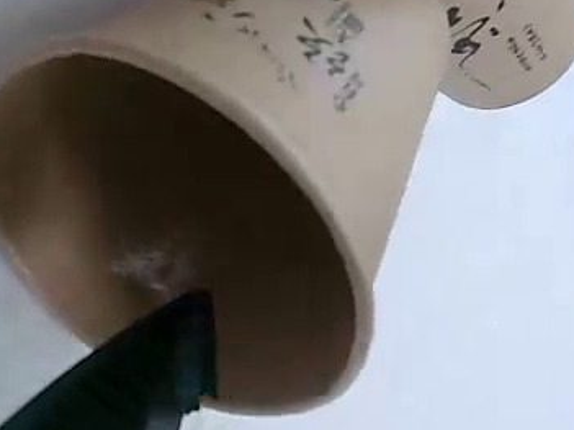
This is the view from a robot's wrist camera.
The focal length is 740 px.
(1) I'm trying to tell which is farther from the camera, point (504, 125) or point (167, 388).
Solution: Point (504, 125) is deeper.
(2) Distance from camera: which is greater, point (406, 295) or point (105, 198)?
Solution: Farther: point (406, 295)
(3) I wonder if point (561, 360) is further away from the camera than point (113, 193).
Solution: Yep.
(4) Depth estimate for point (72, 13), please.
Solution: Roughly 0.174m from the viewpoint.
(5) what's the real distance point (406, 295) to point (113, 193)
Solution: roughly 0.150m
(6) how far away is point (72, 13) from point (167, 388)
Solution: Roughly 0.102m in a straight line.
